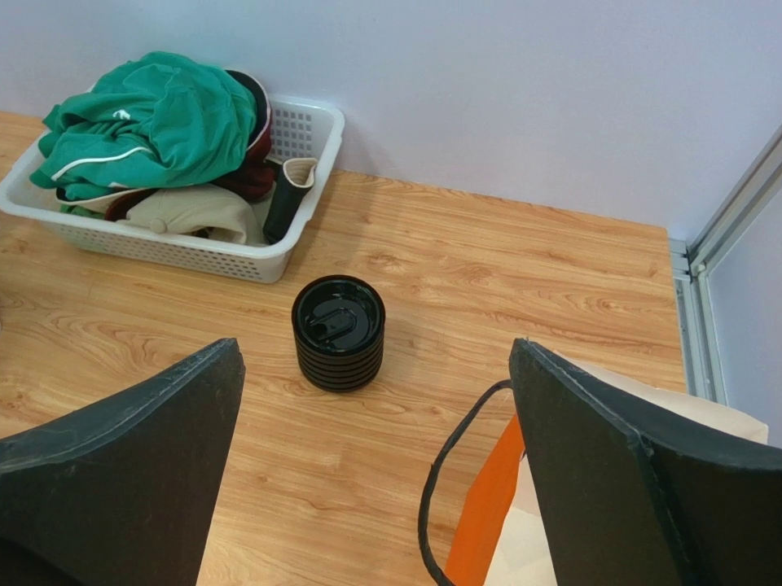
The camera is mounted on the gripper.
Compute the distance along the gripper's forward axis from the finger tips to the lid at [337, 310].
0.239m
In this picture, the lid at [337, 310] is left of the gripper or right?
left
